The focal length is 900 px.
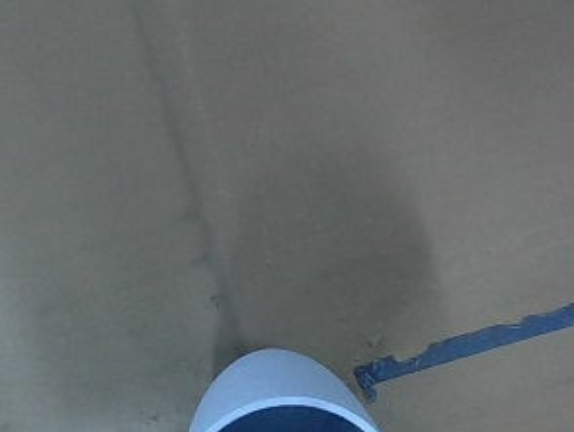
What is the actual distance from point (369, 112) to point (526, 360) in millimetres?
130

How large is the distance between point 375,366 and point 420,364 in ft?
0.065

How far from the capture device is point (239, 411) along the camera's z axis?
0.284 meters

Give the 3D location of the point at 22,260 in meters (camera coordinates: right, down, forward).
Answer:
(-0.113, 0.019, 0.381)

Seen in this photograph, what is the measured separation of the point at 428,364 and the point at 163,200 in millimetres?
136

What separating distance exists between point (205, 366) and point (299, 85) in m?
0.127

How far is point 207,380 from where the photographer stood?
1.288 ft

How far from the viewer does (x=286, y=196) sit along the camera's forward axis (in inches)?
15.08

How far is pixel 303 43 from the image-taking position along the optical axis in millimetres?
375

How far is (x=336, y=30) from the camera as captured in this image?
1.231 ft

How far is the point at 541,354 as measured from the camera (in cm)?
39.8

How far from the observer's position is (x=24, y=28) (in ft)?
1.209

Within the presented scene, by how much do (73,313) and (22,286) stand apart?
2.4 centimetres

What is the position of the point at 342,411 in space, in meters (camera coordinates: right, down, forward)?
(0.018, 0.063, 0.289)

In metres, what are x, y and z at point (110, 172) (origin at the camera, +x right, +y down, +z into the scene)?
(-0.074, -0.018, 0.378)

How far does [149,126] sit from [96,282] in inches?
2.78

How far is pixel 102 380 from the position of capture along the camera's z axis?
39.0cm

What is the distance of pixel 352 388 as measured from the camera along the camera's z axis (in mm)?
396
